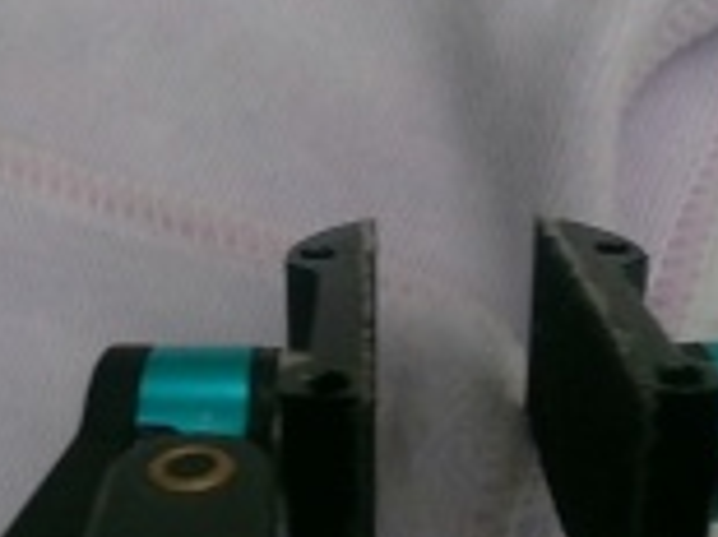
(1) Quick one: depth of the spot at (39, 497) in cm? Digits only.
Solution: 7.3
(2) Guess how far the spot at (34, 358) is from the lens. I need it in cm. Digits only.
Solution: 12.0
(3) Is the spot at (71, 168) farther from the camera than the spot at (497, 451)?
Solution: yes
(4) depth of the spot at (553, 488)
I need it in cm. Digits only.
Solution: 9.3
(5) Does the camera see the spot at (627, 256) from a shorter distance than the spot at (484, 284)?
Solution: yes
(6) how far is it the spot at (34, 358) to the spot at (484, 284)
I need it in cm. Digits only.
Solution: 5.4
